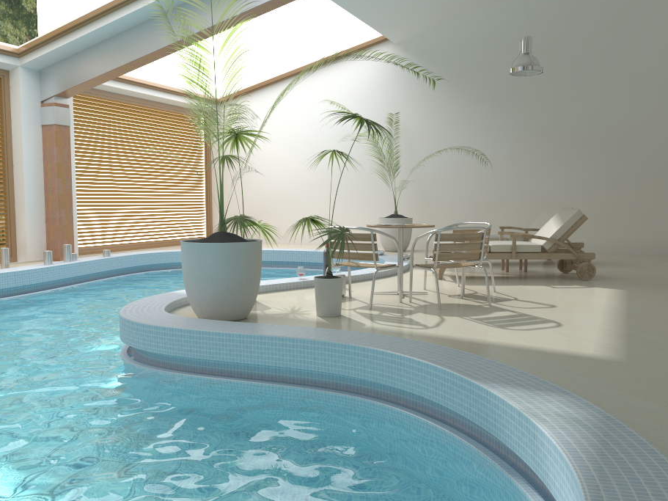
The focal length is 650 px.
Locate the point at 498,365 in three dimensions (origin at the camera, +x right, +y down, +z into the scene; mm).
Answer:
(885, 620, 3482)

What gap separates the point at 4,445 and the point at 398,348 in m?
2.16

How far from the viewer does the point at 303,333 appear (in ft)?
14.3

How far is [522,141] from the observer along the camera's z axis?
40.3ft

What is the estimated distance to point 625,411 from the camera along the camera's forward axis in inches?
116

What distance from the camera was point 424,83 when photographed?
42.6 ft

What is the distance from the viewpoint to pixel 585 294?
666 cm

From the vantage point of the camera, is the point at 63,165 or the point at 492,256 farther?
the point at 63,165

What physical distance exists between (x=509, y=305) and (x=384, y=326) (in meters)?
1.58

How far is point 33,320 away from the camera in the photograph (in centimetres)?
676

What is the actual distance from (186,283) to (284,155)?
374 inches

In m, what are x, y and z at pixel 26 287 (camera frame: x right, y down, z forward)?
(-4.10, 0.50, 8.75)

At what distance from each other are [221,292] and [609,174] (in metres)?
9.00

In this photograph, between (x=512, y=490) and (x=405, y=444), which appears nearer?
(x=512, y=490)

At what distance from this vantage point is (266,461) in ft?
10.0

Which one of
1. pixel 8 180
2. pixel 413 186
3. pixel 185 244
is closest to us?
pixel 185 244

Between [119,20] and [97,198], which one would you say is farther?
[97,198]

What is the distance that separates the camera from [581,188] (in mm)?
11906

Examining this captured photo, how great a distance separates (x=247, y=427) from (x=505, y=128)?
10175 millimetres

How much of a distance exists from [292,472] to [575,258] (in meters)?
5.91

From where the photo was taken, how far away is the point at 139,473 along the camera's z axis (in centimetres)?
295

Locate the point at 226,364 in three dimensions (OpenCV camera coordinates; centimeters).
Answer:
(-76, 80, 457)

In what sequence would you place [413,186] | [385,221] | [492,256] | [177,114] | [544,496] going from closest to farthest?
[544,496] → [492,256] → [385,221] → [413,186] → [177,114]
